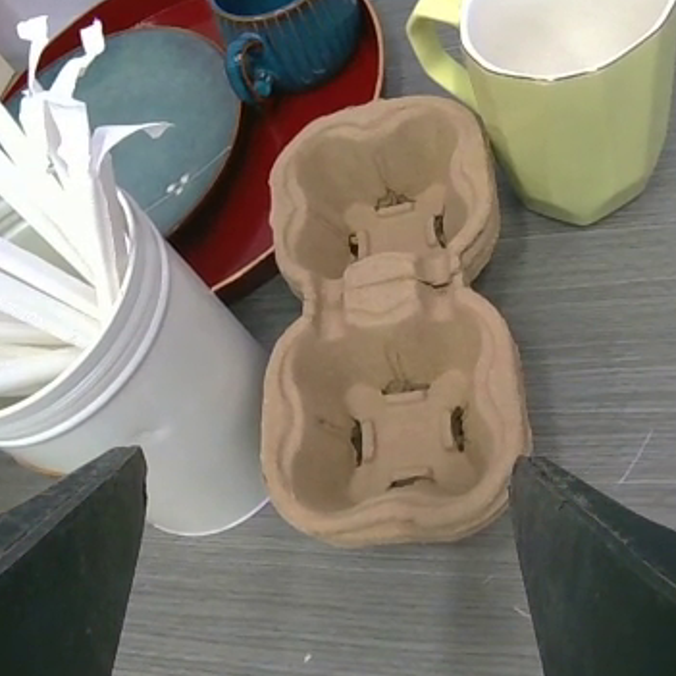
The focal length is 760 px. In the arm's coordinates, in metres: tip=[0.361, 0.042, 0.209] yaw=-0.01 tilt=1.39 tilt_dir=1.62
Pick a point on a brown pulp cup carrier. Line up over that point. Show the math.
Brown pulp cup carrier: at (397, 432)
Spot straight below the gripper: (485, 639)
Offset right in the picture ≈ -0.028 m
Offset up in the picture ≈ 0.087 m
Picture right, in the arm's axes = (cos(yaw), sin(yaw)) = (cos(-0.01), sin(-0.01)) = (1.000, -0.010)
Picture up, in the arm's axes = (-sin(yaw), cos(yaw)) = (0.010, 1.000)
Move = offset right × picture right + offset up × picture up = -0.028 × (1.000, -0.010) + 0.087 × (0.010, 1.000) = (-0.027, 0.087) m
New position = tip + move = (0.361, 0.042) + (-0.027, 0.087) = (0.334, 0.129) m
Distance to move = √((-0.027)² + 0.087²) = 0.091 m
Lined up before moving (within 0.02 m)? 0.091 ≥ 0.02, so no
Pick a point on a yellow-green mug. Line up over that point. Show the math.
Yellow-green mug: at (569, 22)
Spot straight below the gripper: (485, 639)
Offset right in the picture ≈ 0.075 m
Offset up in the picture ≈ 0.247 m
Picture right, in the arm's axes = (cos(yaw), sin(yaw)) = (cos(-0.01), sin(-0.01)) = (1.000, -0.010)
Picture up, in the arm's axes = (-sin(yaw), cos(yaw)) = (0.010, 1.000)
Move = offset right × picture right + offset up × picture up = 0.075 × (1.000, -0.010) + 0.247 × (0.010, 1.000) = (0.077, 0.246) m
New position = tip + move = (0.361, 0.042) + (0.077, 0.246) = (0.438, 0.288) m
Distance to move = √(0.077² + 0.246²) = 0.258 m
Lined up before moving (within 0.02 m)? 0.258 ≥ 0.02, so no
